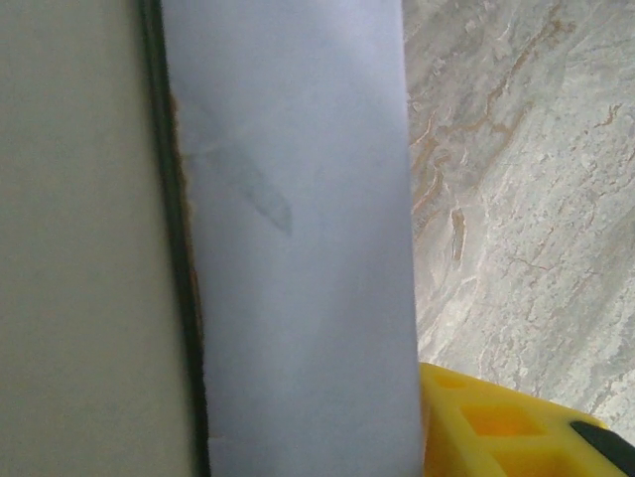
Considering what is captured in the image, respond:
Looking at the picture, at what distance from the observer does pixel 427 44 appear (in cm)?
17.5

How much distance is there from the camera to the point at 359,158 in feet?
0.21

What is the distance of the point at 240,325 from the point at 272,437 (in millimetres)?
19

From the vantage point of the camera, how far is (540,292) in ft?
0.63

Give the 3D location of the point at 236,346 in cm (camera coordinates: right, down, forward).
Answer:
(-1.4, 1.7, 6.2)

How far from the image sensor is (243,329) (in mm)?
63

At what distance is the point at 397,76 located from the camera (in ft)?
0.22

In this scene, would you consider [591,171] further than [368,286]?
Yes

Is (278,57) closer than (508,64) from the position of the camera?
Yes

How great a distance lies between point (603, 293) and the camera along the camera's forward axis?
0.19 m

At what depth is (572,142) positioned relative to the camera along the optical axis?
183 mm

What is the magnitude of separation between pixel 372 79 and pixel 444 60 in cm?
13.3

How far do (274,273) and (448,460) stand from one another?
0.04 metres

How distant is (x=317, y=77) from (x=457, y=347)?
167 mm

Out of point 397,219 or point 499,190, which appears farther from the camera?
point 499,190

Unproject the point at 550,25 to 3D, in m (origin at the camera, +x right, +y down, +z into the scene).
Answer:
(0.104, -0.098, 0.176)

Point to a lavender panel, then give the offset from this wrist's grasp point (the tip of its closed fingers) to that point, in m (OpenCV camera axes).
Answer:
(299, 249), offset (-0.005, -0.033, -0.029)

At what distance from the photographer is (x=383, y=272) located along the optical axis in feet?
0.22
